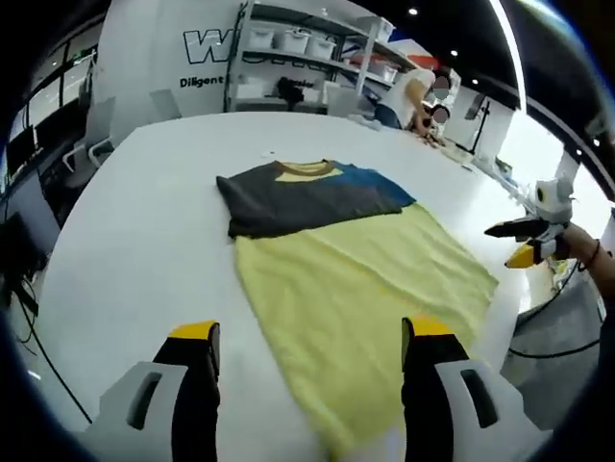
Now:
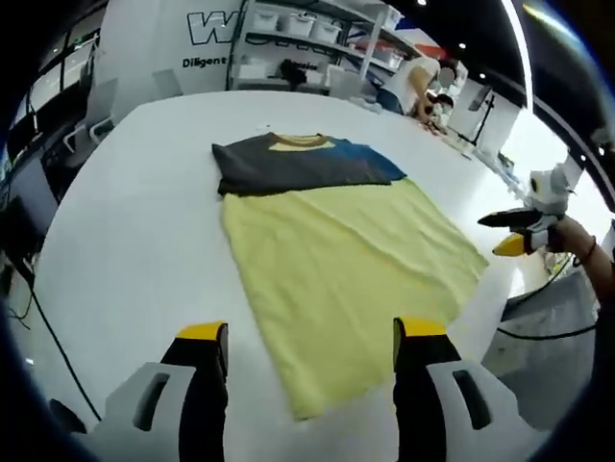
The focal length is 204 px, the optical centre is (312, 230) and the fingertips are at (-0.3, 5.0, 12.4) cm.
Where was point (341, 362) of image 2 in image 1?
[367, 404]
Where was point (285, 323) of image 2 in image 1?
[312, 375]
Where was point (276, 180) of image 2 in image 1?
[287, 217]
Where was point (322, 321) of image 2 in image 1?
[347, 369]
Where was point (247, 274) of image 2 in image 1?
[270, 331]
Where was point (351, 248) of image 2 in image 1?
[368, 289]
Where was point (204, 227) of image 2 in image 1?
[217, 275]
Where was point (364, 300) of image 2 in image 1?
[385, 342]
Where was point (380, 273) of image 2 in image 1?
[398, 312]
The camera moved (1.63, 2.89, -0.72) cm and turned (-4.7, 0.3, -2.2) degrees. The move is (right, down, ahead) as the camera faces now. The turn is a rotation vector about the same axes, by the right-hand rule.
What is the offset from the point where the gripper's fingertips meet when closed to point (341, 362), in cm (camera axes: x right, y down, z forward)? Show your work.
Same point in image 1: (367, 404)
Lens distortion: too large to triangulate
Estimated depth ≈ 13.5 cm
Right of the camera ≈ 2.3 cm
Down from the camera ≈ 10.3 cm
Offset = (right, down, depth) - fingertips = (2.3, 10.3, 13.5) - (-0.3, 5.0, 12.4) = (2.6, 5.3, 1.1) cm
Would the fingertips close on that exact spot? no
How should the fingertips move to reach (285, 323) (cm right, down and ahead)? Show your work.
Same point in image 1: (312, 375)
Lens distortion: too large to triangulate
Estimated depth ≈ 15.0 cm
Right of the camera ≈ -2.1 cm
Down from the camera ≈ 7.4 cm
Offset = (right, down, depth) - fingertips = (-2.1, 7.4, 15.0) - (-0.3, 5.0, 12.4) = (-1.8, 2.4, 2.6) cm
Would the fingertips close on that exact spot? no
